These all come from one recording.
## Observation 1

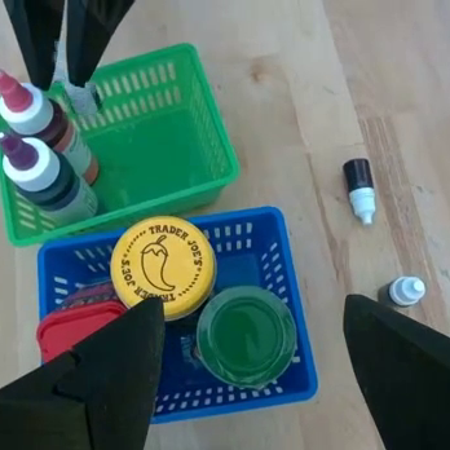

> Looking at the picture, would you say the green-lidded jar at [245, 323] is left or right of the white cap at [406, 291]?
Left.
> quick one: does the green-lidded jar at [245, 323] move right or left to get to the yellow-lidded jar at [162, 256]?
Left.
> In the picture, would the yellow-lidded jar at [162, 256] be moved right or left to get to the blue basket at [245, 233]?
Right.
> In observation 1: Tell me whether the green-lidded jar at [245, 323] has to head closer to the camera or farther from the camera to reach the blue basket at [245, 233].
Farther.
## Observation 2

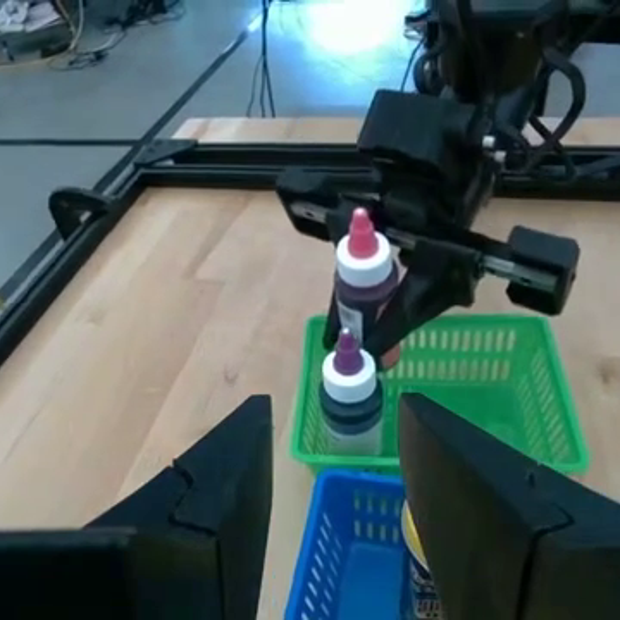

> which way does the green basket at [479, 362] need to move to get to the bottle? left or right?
Left.
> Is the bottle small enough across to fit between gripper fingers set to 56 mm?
Yes.
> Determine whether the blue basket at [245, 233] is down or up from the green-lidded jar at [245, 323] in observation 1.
Up.
